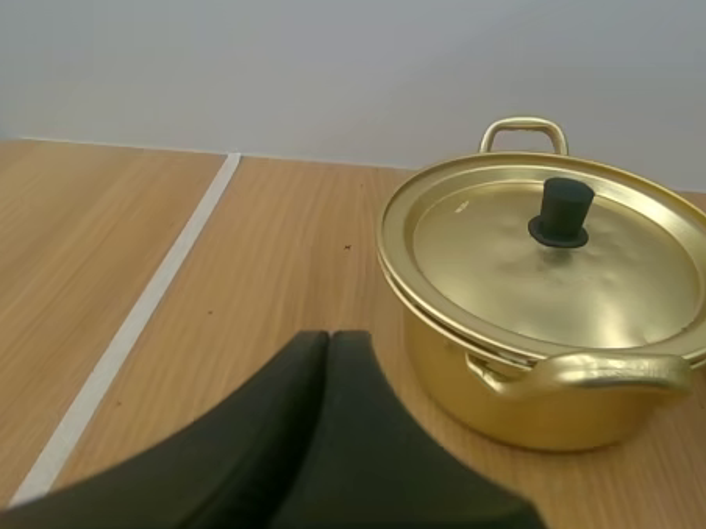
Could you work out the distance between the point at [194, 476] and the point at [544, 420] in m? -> ~0.206 m
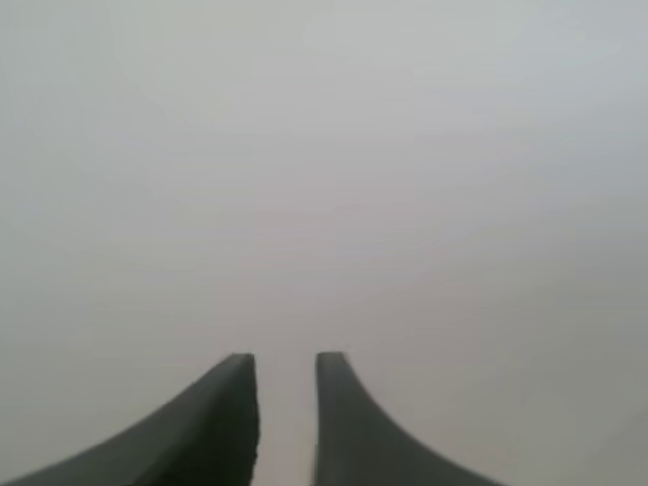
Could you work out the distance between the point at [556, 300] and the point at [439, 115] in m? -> ~0.185 m
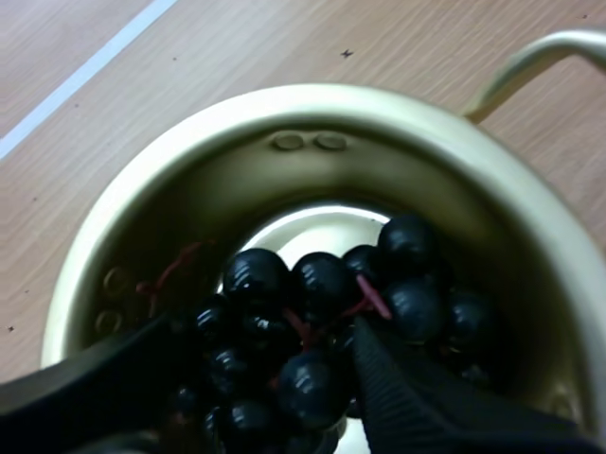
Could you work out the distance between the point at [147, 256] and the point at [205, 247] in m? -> ~0.027 m
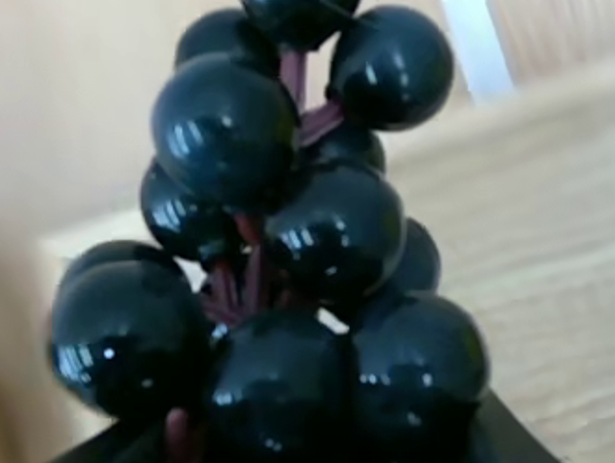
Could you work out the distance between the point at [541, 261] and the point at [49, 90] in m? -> ~0.162 m
